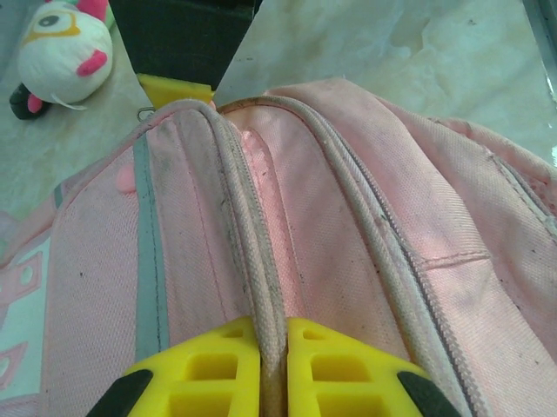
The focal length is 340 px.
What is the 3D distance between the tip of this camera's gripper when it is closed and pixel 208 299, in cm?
3.2

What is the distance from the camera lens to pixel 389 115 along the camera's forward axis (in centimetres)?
14.4

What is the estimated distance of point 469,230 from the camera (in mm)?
118

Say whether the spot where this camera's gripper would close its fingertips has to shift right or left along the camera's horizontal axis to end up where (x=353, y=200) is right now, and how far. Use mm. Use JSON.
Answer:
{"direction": "right", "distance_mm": 26}

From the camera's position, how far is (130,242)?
0.497ft

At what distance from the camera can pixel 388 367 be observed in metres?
0.066

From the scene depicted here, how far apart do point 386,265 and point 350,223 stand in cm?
2.0

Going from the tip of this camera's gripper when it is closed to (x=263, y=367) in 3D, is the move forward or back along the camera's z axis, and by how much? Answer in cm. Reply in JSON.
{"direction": "back", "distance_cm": 2.3}

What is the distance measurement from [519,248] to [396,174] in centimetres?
4.7

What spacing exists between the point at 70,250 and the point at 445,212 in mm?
176

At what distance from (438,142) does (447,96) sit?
12.2 cm

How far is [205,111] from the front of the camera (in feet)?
0.442

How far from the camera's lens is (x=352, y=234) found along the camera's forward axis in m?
0.111

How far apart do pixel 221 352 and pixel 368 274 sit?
0.052 m

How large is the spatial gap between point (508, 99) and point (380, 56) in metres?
0.097

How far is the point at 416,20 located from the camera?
266mm

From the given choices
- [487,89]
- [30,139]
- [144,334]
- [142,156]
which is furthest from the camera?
[30,139]

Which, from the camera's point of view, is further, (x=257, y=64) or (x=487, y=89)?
(x=257, y=64)

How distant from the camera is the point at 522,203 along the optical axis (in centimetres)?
11.9

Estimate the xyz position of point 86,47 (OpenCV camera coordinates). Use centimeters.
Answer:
(-20.5, -18.1, 37.2)

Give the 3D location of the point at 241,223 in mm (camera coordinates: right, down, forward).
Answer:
(-9, 3, 95)

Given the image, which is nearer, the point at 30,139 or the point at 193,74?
the point at 193,74

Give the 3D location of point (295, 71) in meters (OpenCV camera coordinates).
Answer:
(0.020, -0.123, 0.300)

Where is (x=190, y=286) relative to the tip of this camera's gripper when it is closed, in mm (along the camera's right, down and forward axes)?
(-30, -7, 29)

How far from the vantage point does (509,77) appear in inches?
8.67

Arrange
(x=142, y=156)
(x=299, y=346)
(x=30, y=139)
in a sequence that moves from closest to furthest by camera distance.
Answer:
(x=299, y=346) < (x=142, y=156) < (x=30, y=139)

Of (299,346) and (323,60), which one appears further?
(323,60)
